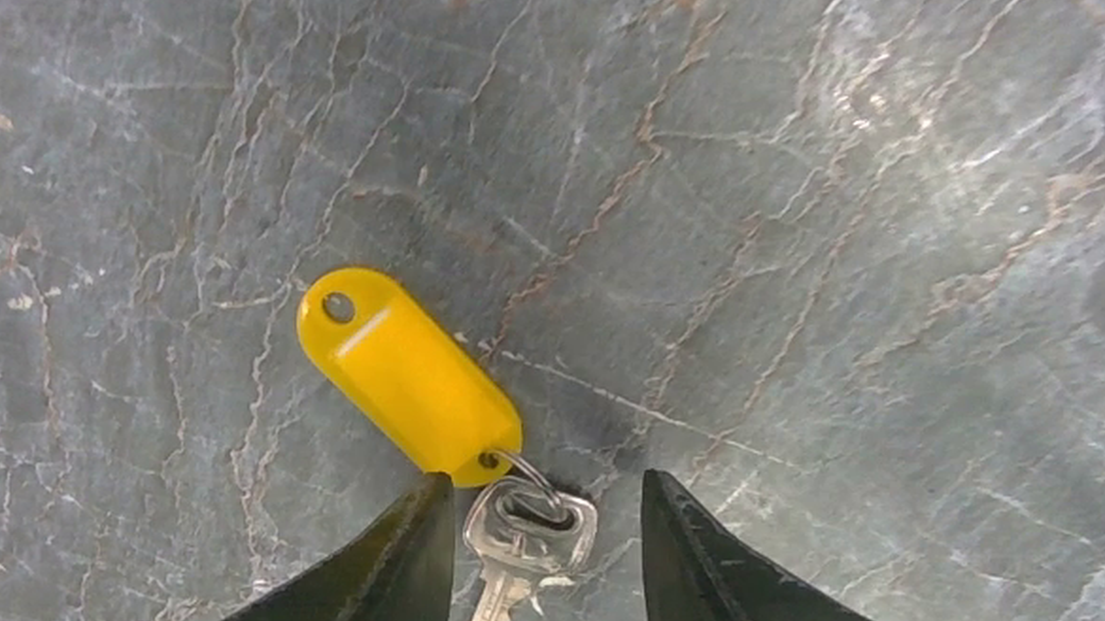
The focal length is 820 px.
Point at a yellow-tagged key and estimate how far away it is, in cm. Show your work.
Location: (390, 357)
Edge pixels: (315, 283), (505, 472)
Size in the image = √((505 − 315)² + (472 − 283)²) = 268 px
Real size ≈ 4.9 cm
Distance = focal length × real size / size in the image = 820 × 4.9 / 268 = 15.0 cm
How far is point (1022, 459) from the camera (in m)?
0.152
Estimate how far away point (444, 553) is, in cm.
12.8
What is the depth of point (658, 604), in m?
0.117
